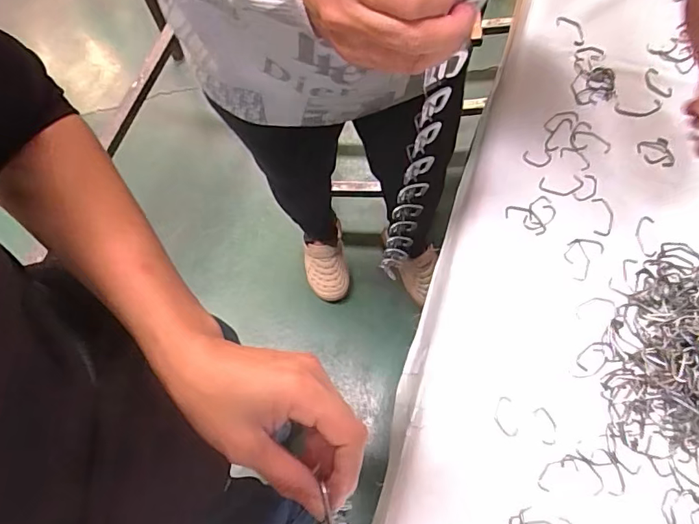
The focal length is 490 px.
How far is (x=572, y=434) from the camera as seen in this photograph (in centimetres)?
40.7

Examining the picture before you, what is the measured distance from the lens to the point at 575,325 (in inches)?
17.33

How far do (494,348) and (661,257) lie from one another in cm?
18.0

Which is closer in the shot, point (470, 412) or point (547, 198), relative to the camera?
point (470, 412)

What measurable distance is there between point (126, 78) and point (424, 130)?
4.971 ft

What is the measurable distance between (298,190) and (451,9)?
67.5 cm

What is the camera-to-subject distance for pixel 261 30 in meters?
0.452

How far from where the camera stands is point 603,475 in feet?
1.296

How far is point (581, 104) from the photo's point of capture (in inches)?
20.41

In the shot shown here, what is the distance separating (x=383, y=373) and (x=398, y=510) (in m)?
0.791

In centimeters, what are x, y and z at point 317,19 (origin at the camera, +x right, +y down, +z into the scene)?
(-1.9, -14.1, 28.5)

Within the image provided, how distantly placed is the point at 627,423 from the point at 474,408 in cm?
12.4

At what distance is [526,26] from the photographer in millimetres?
553

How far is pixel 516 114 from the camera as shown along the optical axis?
1.708 ft

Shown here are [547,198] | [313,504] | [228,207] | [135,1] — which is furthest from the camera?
[135,1]

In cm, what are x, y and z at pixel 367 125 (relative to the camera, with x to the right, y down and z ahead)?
(3.3, -26.0, 93.4)

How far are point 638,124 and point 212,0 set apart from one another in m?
0.441

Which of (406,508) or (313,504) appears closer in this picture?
(313,504)

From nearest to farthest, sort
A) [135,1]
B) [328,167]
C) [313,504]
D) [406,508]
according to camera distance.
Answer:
[313,504] → [406,508] → [328,167] → [135,1]

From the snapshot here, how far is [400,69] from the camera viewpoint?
290 mm

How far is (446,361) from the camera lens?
43.4cm

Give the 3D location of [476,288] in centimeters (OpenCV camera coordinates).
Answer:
(11.8, 2.5, 45.8)

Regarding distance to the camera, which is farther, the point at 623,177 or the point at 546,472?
the point at 623,177
